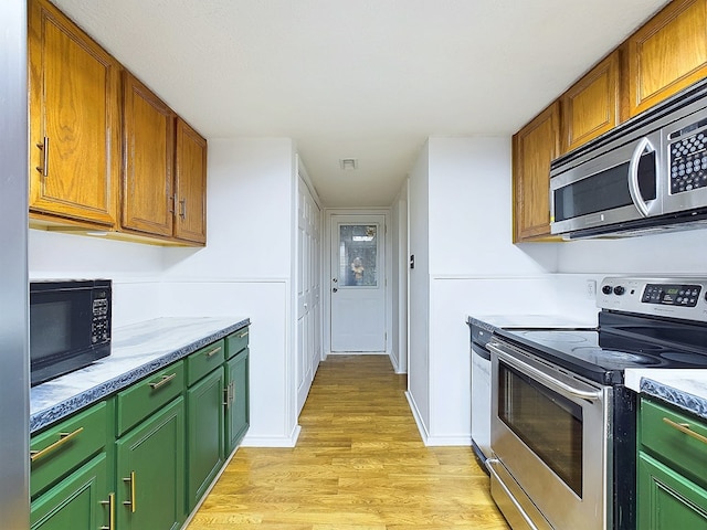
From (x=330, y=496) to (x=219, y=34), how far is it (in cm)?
223

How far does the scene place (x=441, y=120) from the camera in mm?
2490

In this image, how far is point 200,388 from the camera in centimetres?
196

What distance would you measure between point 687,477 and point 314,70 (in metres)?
1.92

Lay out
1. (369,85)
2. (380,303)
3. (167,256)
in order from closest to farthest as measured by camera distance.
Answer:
(369,85) → (167,256) → (380,303)

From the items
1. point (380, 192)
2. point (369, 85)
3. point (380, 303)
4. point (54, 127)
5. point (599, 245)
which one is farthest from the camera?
point (380, 303)

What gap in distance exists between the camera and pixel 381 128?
8.55ft

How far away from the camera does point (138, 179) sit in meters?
1.97

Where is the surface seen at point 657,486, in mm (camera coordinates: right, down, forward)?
(798, 580, 1065)

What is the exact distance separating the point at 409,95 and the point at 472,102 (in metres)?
0.37

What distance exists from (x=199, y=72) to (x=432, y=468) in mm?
2474

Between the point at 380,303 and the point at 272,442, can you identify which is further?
the point at 380,303

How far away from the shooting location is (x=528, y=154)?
256cm

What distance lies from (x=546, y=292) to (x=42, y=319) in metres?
2.74

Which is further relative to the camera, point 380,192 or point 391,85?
point 380,192

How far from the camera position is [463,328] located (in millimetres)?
2775

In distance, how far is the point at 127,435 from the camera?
4.38 feet

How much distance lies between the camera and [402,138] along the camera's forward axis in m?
2.82

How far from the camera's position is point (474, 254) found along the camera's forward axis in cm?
278

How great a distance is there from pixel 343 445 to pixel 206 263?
1.56 m

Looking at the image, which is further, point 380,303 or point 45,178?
point 380,303

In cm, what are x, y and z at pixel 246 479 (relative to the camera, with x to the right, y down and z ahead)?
(-61, 122, 231)

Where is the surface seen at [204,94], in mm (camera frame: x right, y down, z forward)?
(-775, -890, 2119)
